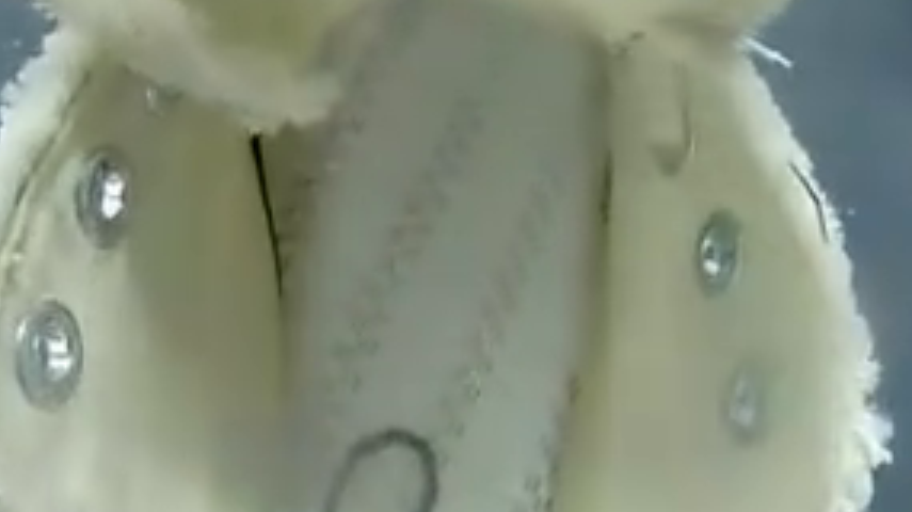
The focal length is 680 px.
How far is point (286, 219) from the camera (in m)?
0.146
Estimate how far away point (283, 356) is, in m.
0.142
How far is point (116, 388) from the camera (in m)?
0.076
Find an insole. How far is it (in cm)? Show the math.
Position in the image: (440, 216)
Endpoints: (293, 393), (567, 411)
Span in the image = sqrt((567 - 293)^2 + (411 - 393)^2) = 275 px
Physical span: about 6.0 cm
Depth = focal length * physical span / span in the image = 680 * 6.0 / 275 = 14.8 cm
